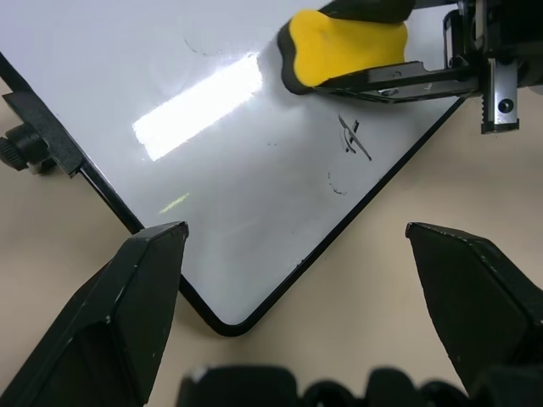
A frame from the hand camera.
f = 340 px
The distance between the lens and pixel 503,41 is 14 cm.
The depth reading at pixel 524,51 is 14 cm.
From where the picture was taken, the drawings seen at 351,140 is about 18 cm away.
